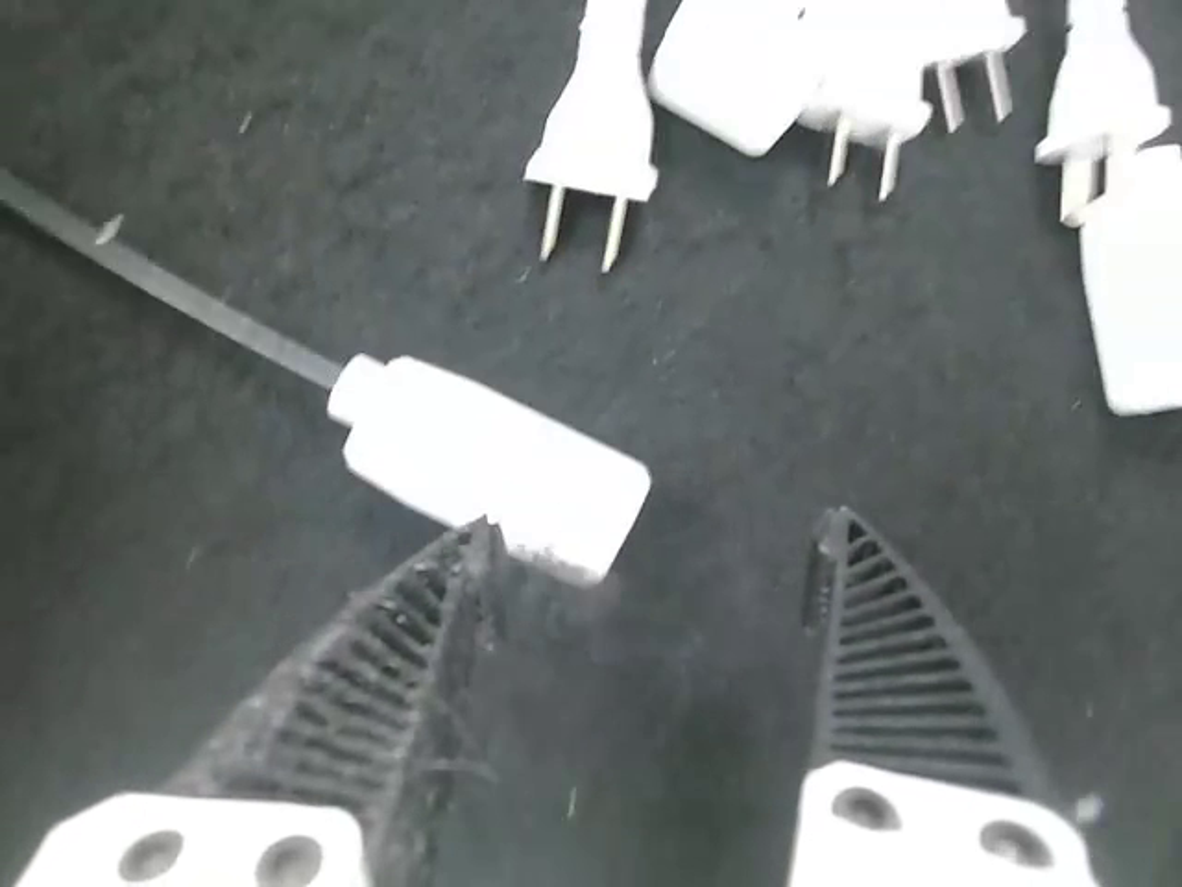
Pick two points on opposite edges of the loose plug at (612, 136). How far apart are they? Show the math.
Actual span ≈ 2.1 cm
Edge pixels: (548, 113), (651, 151)
Span in the image = √((651 − 548)² + (151 − 113)²) = 110 px
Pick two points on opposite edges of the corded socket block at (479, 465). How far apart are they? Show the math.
Actual span ≈ 2.5 cm
Edge pixels: (450, 525), (511, 399)
Span in the image = √((511 − 450)² + (525 − 399)²) = 140 px
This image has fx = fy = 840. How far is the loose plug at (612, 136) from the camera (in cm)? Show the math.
Depth = focal length × actual span / span in the image = 840 × 2.1 / 110 = 16.0 cm
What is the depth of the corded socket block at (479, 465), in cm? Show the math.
Depth = focal length × actual span / span in the image = 840 × 2.5 / 140 = 15.0 cm
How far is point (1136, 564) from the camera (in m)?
0.190
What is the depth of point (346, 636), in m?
0.100
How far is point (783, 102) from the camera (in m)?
0.162
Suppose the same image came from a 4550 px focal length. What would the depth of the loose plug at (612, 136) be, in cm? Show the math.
Depth = focal length × actual span / span in the image = 4550 × 2.1 / 110 = 86.9 cm
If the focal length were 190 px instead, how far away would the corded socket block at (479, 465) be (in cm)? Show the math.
Depth = focal length × actual span / span in the image = 190 × 2.5 / 140 = 3.4 cm
